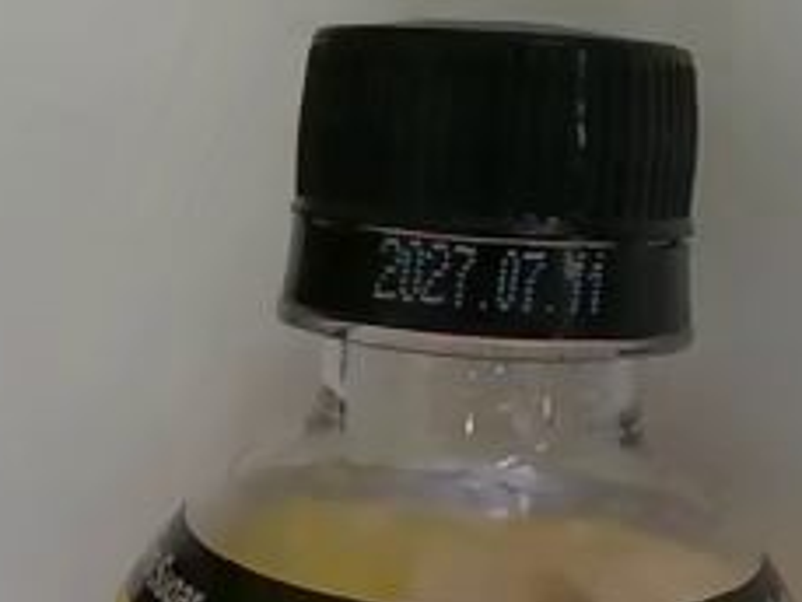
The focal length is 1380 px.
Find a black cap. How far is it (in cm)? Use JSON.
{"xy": [471, 180], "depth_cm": 10.9}
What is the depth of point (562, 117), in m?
0.11
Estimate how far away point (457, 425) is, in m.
0.12
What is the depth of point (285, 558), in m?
0.11
